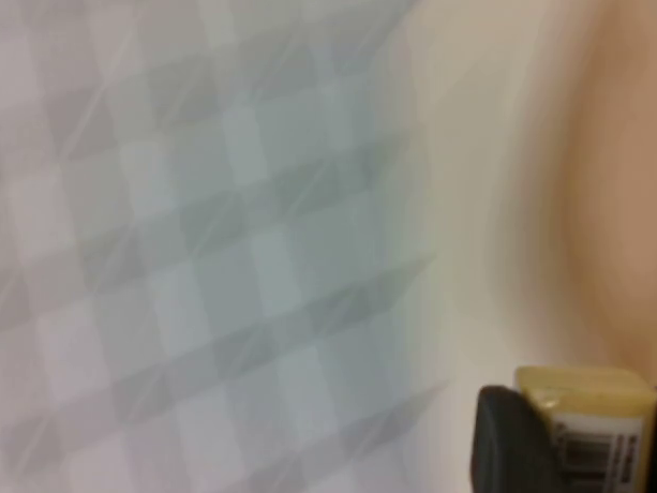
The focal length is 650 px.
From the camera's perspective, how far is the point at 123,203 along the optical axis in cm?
28.3

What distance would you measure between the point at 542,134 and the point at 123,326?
0.610 ft

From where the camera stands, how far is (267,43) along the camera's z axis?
1.066 ft

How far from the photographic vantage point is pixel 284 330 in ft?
0.949

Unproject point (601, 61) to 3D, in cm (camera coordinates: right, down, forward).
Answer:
(9.9, -6.7, 24.1)

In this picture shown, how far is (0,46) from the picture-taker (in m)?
0.292

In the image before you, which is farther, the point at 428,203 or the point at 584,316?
the point at 428,203

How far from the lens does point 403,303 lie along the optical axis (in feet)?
0.994

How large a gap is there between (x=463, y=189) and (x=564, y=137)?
4.4cm

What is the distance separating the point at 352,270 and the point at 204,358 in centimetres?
7.8

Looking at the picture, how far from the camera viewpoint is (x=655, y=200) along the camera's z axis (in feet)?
0.771

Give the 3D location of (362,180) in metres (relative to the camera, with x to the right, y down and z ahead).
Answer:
(0.016, -0.031, 0.309)

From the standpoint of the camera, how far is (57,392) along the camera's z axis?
0.263 m

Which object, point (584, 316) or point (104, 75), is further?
point (104, 75)

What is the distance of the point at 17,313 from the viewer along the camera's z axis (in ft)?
0.869

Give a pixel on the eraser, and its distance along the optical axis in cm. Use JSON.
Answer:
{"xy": [580, 390], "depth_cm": 10.6}

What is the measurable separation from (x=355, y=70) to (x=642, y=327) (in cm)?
18.0
